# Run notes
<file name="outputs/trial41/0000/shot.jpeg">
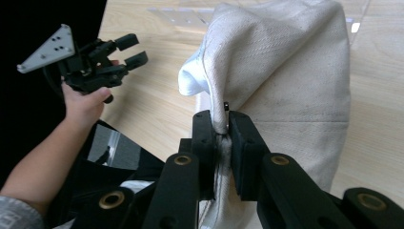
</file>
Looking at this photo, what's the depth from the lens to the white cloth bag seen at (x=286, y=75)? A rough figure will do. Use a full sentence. The photo places the white cloth bag seen at (x=286, y=75) at a depth of 0.15 m.
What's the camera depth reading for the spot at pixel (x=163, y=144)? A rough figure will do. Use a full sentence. The estimated depth of the spot at pixel (x=163, y=144) from the camera is 0.39 m.
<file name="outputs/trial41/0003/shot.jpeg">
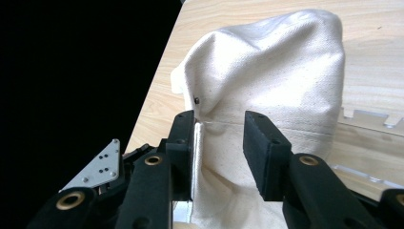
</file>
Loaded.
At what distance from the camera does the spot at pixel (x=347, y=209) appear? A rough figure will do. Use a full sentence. Along the camera's viewing axis, the spot at pixel (x=347, y=209) is 0.05 m out.
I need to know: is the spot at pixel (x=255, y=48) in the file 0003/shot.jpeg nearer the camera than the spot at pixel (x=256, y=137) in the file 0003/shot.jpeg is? No
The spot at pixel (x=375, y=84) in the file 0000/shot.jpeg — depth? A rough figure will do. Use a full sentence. As far as I can tell, the spot at pixel (x=375, y=84) in the file 0000/shot.jpeg is 0.22 m from the camera.
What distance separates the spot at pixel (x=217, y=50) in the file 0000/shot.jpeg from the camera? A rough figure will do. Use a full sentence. The depth of the spot at pixel (x=217, y=50) in the file 0000/shot.jpeg is 0.09 m.
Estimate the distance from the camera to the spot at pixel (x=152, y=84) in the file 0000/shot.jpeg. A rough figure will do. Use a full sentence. The spot at pixel (x=152, y=84) in the file 0000/shot.jpeg lies at roughly 0.42 m from the camera.
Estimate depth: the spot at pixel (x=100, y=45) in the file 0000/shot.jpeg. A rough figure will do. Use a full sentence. As far as I can tell, the spot at pixel (x=100, y=45) in the file 0000/shot.jpeg is 0.37 m from the camera.
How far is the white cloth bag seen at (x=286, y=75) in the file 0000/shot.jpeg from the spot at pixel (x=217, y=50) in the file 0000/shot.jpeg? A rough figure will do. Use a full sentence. Measured point to point, the white cloth bag seen at (x=286, y=75) in the file 0000/shot.jpeg and the spot at pixel (x=217, y=50) in the file 0000/shot.jpeg are 0.08 m apart.
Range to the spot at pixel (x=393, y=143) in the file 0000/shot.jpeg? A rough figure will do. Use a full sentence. The spot at pixel (x=393, y=143) in the file 0000/shot.jpeg appears at a camera distance of 0.21 m.
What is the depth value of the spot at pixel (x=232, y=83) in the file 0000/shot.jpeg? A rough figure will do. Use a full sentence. The camera sees the spot at pixel (x=232, y=83) in the file 0000/shot.jpeg at a depth of 0.12 m.
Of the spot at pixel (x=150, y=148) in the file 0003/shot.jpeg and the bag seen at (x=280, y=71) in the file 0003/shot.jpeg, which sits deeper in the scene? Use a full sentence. Between the spot at pixel (x=150, y=148) in the file 0003/shot.jpeg and the bag seen at (x=280, y=71) in the file 0003/shot.jpeg, the more distant from the lens is the spot at pixel (x=150, y=148) in the file 0003/shot.jpeg.
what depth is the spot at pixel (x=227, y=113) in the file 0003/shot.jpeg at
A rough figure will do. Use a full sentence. Along the camera's viewing axis, the spot at pixel (x=227, y=113) in the file 0003/shot.jpeg is 0.16 m out.
